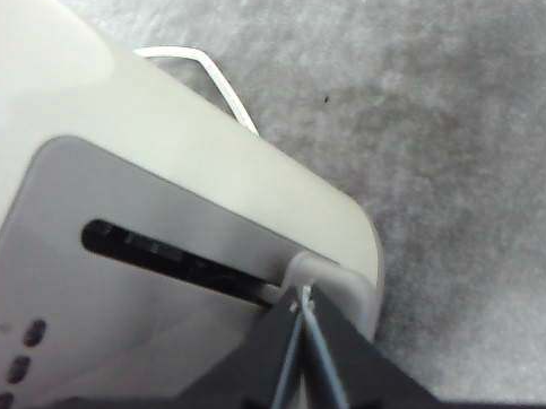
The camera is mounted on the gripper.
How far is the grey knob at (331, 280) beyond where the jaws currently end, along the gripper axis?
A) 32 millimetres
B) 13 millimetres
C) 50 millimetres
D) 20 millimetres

A

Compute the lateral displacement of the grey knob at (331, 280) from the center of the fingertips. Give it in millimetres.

Right: 8 millimetres

